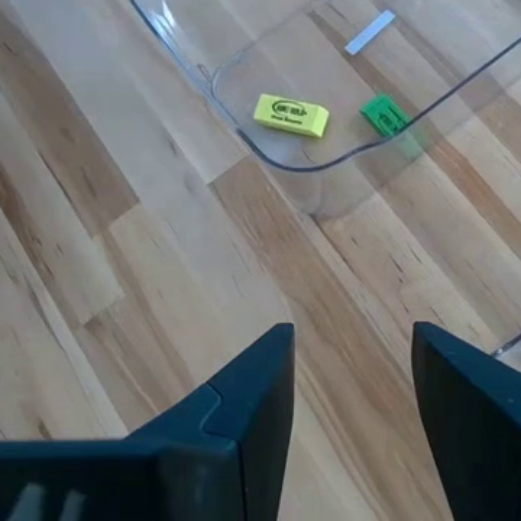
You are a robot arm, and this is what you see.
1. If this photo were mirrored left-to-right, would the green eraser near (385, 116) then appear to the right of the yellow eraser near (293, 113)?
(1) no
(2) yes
(1) no
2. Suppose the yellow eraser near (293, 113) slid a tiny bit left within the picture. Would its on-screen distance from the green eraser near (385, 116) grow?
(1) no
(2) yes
(2) yes
